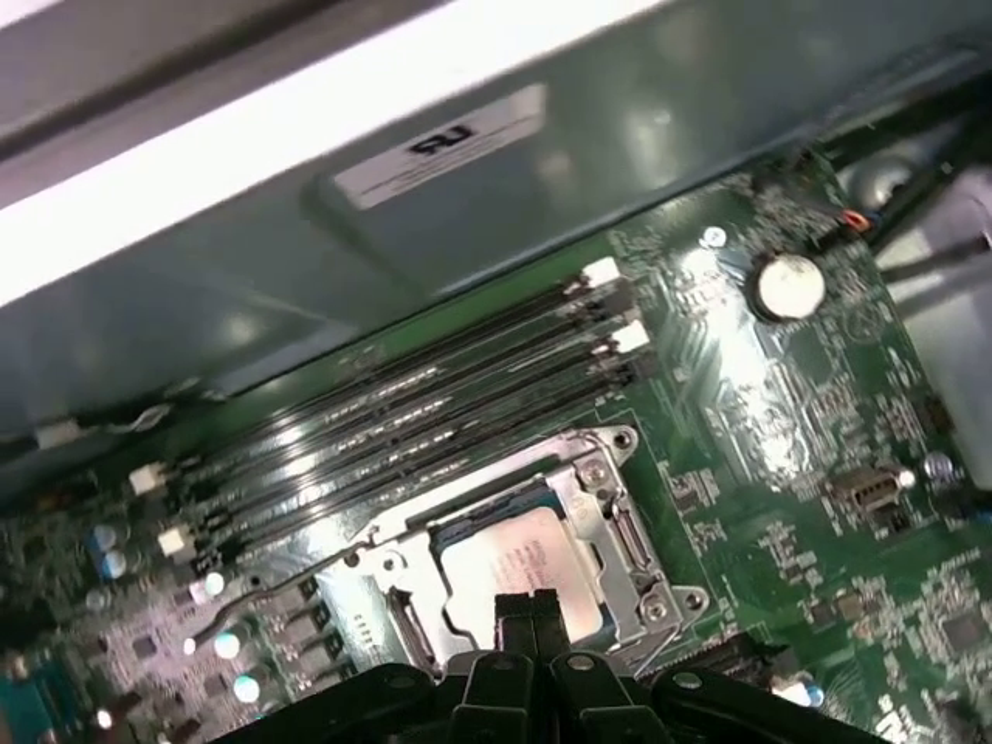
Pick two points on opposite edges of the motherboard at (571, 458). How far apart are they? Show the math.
Physical size ≈ 27.4 cm
Endpoints: (107, 458), (960, 458)
Apparent size = 960 − 107 = 853 px
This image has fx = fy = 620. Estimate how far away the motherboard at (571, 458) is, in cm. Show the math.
Distance = focal length × physical size / apparent size = 620 × 27.4 / 853 = 19.9 cm
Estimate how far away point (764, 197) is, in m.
0.19
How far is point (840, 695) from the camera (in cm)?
19.3
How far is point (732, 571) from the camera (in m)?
0.19
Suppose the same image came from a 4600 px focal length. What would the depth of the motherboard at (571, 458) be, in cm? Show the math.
Distance = focal length × physical size / apparent size = 4600 × 27.4 / 853 = 147.8 cm
